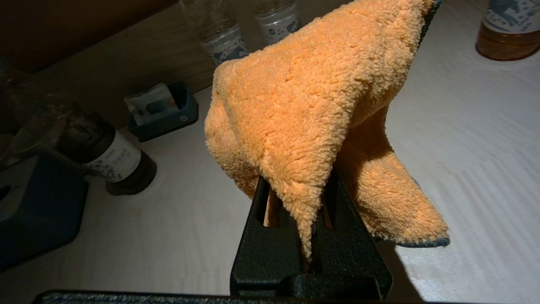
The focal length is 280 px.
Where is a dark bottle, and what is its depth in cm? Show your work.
Position in the image: (77, 133)
Opposite edges: (55, 149), (84, 112)
Apparent size = √((84 - 55)² + (149 - 112)²) = 47 px
Real size ≈ 5.6 cm
Distance from the camera = focal length · real size / apparent size = 280 · 5.6 / 47 = 33.4 cm
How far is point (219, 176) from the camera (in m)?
0.385
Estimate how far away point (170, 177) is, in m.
0.415
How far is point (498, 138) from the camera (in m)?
0.293
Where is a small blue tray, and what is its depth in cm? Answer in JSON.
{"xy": [150, 130], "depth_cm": 46.5}
